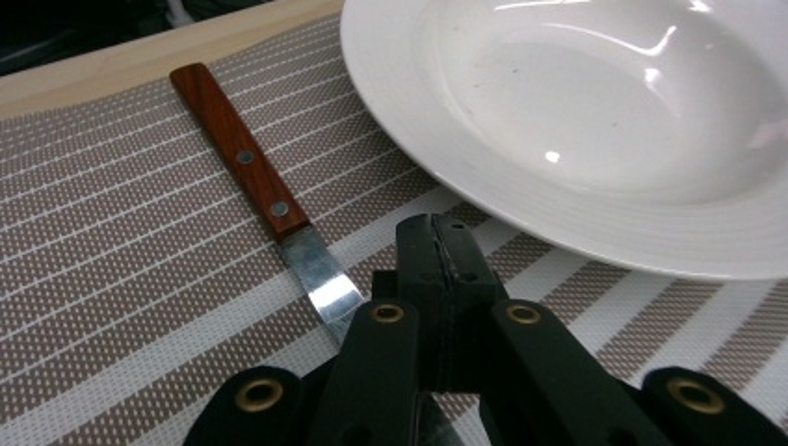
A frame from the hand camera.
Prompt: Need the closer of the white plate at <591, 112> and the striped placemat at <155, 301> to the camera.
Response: the striped placemat

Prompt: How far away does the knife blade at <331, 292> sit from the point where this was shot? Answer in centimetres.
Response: roughly 13 centimetres

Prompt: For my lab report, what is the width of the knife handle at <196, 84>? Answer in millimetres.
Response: roughly 14 millimetres

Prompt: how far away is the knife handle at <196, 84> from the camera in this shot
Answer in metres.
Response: roughly 0.16 metres

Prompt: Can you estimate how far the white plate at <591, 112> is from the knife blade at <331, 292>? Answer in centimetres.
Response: roughly 14 centimetres

